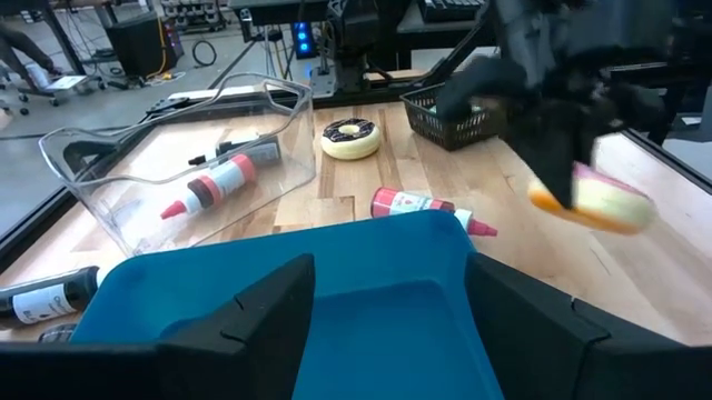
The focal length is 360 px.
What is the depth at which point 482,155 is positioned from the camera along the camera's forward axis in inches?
18.44

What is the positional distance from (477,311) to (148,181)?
31.4 centimetres

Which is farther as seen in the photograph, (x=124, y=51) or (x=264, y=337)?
(x=124, y=51)

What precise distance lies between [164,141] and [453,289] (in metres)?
0.538

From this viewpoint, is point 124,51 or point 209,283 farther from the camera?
point 124,51

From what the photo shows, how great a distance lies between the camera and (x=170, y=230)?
0.366 metres

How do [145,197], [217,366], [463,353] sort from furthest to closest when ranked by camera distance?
[145,197] > [463,353] > [217,366]

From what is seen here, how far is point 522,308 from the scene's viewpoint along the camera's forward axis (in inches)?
2.99

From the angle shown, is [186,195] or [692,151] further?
[692,151]

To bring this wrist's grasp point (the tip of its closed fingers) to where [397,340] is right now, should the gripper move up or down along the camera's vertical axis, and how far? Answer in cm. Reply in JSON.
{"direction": "down", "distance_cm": 8.2}

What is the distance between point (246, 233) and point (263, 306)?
1.075ft

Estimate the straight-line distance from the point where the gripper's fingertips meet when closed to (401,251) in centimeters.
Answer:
18.6

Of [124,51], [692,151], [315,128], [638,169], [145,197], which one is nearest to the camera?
[145,197]

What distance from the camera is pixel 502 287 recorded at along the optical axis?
8.4cm

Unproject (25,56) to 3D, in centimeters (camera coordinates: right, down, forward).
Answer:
(-333.0, -146.8, 356.0)

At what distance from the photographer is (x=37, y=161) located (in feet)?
8.703

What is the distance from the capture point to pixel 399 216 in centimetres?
27.6

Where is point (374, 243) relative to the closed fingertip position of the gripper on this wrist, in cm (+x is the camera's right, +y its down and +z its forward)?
(0.2, 1.3, 17.6)

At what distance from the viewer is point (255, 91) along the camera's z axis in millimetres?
692

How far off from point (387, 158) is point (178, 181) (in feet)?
0.841

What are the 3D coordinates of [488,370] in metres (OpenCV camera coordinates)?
(0.087, 0.112, 0.239)

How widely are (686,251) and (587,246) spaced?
0.254 feet

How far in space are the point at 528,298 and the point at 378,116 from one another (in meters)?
0.550

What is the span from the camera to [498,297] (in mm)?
85

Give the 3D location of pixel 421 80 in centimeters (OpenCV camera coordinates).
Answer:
(10.9, -21.8, 63.7)

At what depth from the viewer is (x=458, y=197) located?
0.399m

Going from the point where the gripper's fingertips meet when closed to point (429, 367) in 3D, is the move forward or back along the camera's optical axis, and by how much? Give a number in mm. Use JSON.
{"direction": "forward", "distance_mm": 136}
